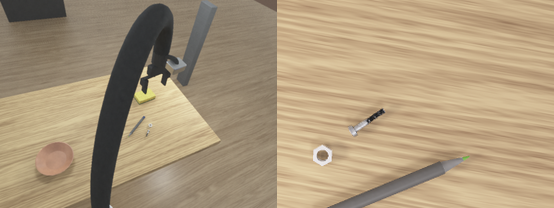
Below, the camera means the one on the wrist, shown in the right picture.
Prompt: Say the depth of the marker at (386, 190).
Response: 15 inches

Prompt: Please tell me the depth of the bolt at (365, 122) as seen from the camera.
Response: 15 inches

Prompt: Depth estimate for the nut at (319, 160), please.
Response: 15 inches

